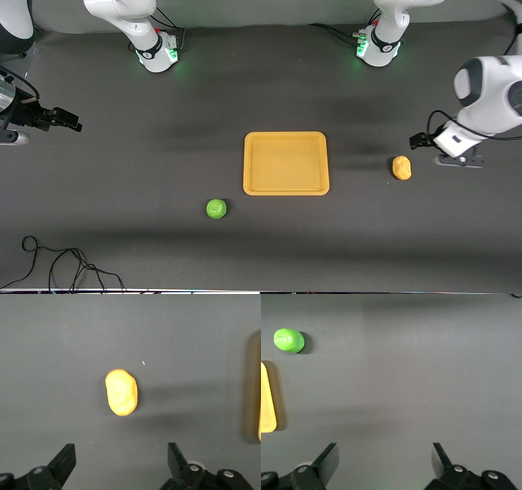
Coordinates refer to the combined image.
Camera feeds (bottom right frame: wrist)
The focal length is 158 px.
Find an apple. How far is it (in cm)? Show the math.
Pixel: (288, 340)
Endpoints: (287, 351), (291, 329)
Apparent size = √((291 − 287)² + (351 − 329)²) = 22 px
Actual size ≈ 7.1 cm
Depth = focal length × actual size ÷ apparent size = 158 × 7.1 ÷ 22 = 51.0 cm
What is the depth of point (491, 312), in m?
0.51
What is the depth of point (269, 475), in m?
0.10
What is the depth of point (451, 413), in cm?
57.1
